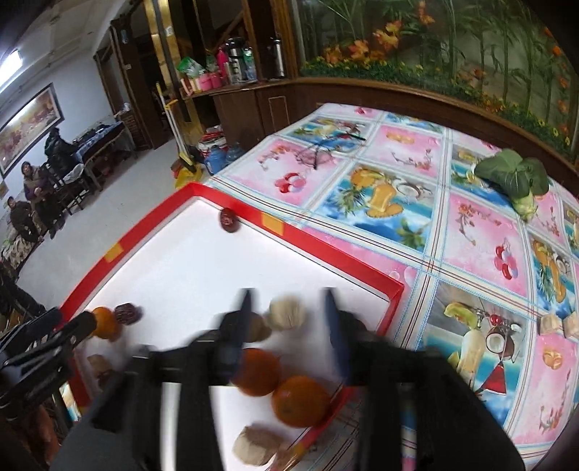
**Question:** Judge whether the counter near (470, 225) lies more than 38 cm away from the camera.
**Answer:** no

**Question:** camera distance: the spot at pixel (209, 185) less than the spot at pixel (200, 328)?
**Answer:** no

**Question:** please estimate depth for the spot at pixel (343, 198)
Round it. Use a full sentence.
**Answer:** The spot at pixel (343, 198) appears at a camera distance of 25 cm.

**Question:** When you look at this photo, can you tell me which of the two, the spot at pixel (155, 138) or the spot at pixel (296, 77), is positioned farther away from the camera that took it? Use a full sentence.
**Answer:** Between the spot at pixel (155, 138) and the spot at pixel (296, 77), the greater distance from the camera belongs to the spot at pixel (155, 138).

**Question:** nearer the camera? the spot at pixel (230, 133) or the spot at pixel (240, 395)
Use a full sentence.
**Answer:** Comparing how far the spot at pixel (230, 133) and the spot at pixel (240, 395) are from the camera, the nearer is the spot at pixel (240, 395).

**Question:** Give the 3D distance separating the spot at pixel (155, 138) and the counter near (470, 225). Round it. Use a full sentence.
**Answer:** The real-world distance between the spot at pixel (155, 138) and the counter near (470, 225) is approximately 387 cm.

